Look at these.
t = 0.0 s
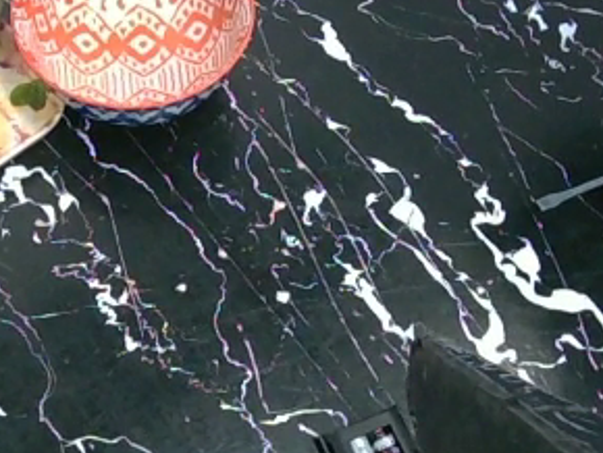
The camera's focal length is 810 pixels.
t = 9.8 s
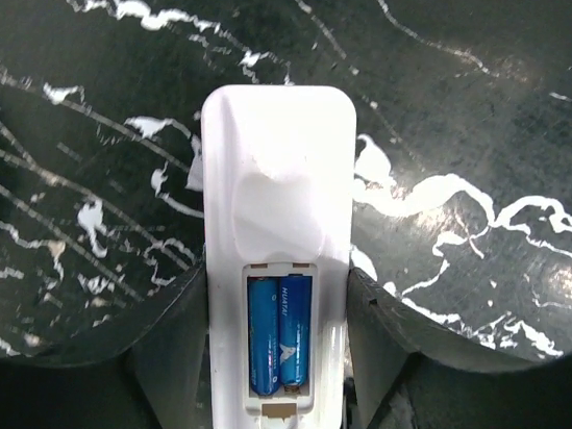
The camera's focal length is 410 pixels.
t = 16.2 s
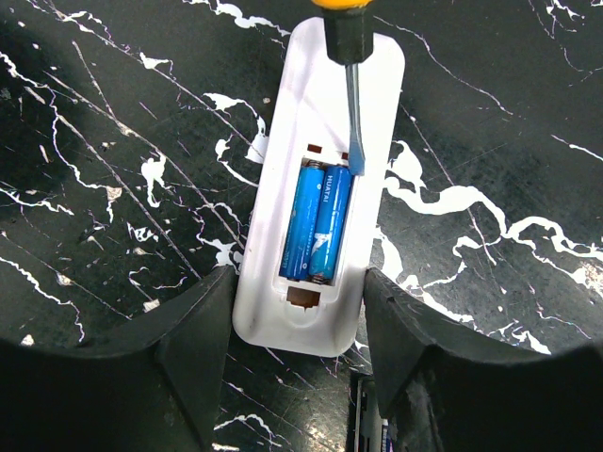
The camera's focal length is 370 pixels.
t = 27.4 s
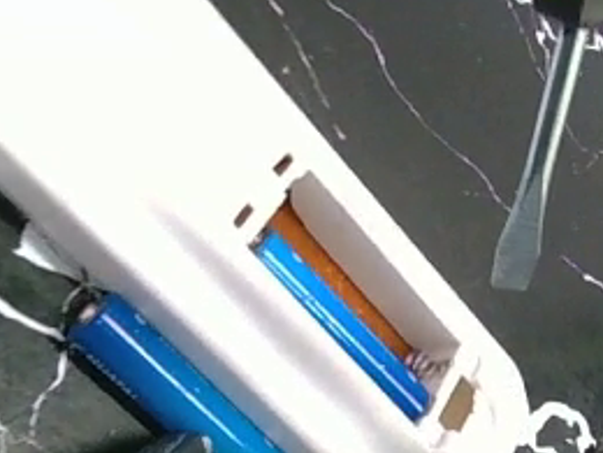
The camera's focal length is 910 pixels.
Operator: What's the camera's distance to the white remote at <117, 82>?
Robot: It's roughly 143mm from the lens.
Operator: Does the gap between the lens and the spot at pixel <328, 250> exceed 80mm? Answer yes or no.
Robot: yes
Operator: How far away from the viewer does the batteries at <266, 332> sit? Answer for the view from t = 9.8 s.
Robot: I'd estimate 137mm.
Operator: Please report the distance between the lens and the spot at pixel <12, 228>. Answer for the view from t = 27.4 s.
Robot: Maybe 146mm.
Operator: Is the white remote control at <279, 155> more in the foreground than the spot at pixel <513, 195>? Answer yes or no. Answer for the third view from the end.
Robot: yes
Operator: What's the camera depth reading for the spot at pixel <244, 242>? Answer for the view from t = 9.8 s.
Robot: Somewhere near 131mm.
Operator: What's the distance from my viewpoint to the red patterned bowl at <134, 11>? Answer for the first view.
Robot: Around 435mm.
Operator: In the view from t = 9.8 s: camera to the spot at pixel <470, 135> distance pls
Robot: About 158mm.
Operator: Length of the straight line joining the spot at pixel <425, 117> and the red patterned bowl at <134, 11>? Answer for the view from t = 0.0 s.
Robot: That's roughly 167mm.
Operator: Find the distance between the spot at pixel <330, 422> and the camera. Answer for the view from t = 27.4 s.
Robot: About 153mm.
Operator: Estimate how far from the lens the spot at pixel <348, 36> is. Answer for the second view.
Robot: 151mm.
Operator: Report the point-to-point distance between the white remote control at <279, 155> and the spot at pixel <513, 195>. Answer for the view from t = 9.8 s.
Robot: roughly 101mm
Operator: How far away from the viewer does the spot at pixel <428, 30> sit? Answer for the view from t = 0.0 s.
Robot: Roughly 479mm.
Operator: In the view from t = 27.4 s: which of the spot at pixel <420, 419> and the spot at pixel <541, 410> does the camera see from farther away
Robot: The more distant is the spot at pixel <541, 410>.
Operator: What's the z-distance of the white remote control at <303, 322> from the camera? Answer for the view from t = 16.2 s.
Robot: The white remote control at <303, 322> sits about 136mm away.
